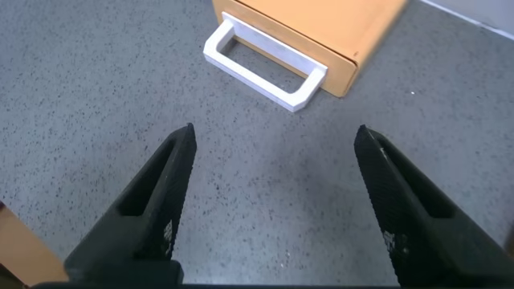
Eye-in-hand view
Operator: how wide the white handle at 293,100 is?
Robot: About 62 millimeters.
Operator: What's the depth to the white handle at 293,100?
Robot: About 291 millimeters.
